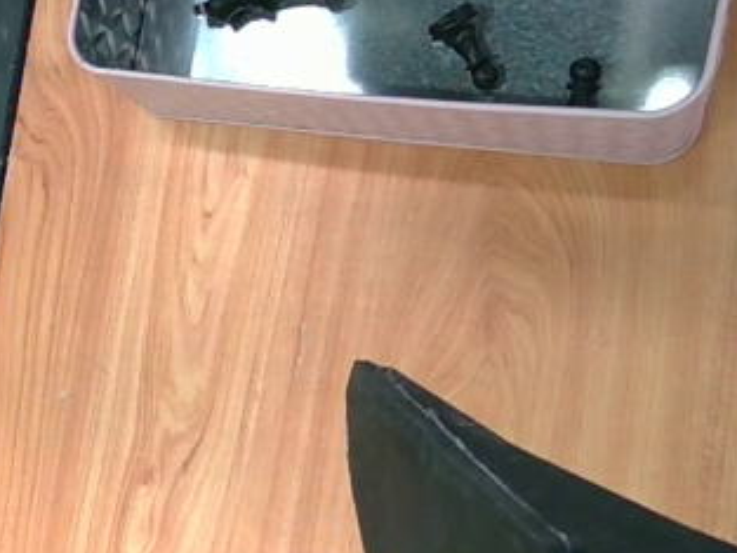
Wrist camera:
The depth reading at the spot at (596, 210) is 30.5 centimetres.
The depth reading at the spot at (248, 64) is 32.8 centimetres.
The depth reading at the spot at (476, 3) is 31.5 centimetres.
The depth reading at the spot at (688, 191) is 30.0 centimetres.
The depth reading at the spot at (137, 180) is 33.5 centimetres.
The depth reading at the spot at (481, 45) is 30.5 centimetres.
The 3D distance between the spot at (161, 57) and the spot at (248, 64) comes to 3.1 centimetres.
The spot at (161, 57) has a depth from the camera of 33.3 centimetres.
